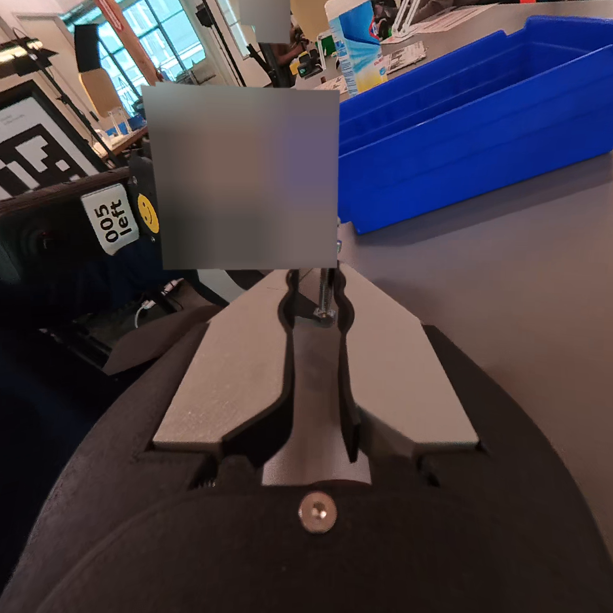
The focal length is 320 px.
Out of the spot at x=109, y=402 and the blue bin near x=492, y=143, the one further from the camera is the spot at x=109, y=402.
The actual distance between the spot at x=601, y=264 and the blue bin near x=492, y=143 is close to 6 inches.
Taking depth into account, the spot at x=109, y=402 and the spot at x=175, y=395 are 15 inches apart.
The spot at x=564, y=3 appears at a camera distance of 27 inches.
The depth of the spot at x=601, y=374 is 7 inches.
